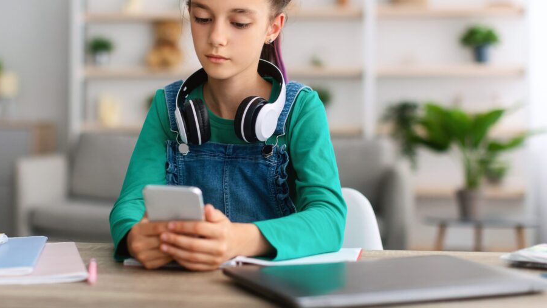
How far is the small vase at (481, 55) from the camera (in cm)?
462.9
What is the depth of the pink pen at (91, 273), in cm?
77.1
